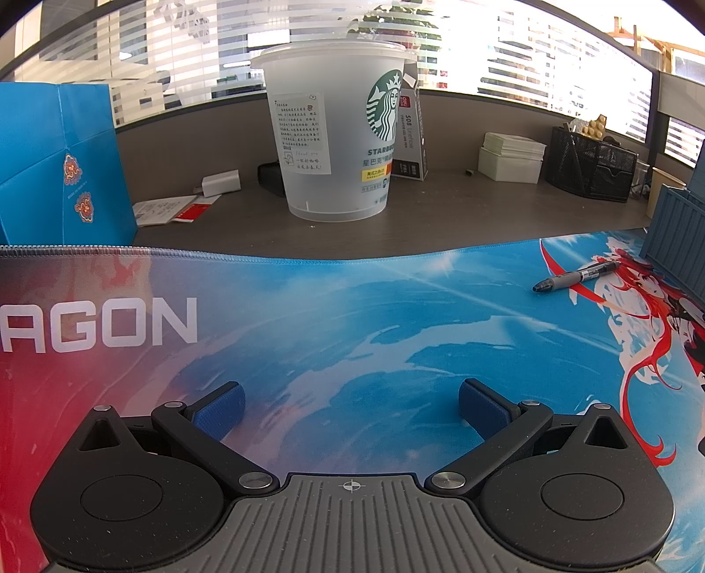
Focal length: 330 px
Seen from the camera, the printed desk mat at pixel (353, 309) lies at a depth of 206 millimetres.
Comparing how far the spot at pixel (116, 220) and the spot at pixel (564, 134) are from the camera, the farther is the spot at pixel (564, 134).
The distance between the camera and the grey-and-black ballpoint pen at pixel (576, 278) comes out to 221 millimetres.
From where the picture was taken, the spot at pixel (295, 351) is about 178 millimetres away.
Comparing the spot at pixel (552, 325) and the spot at pixel (439, 452), the more distant object is the spot at pixel (552, 325).
From the lens, the spot at pixel (589, 403) is about 140 millimetres away.
The spot at pixel (233, 300) is at a depth of 197 millimetres.
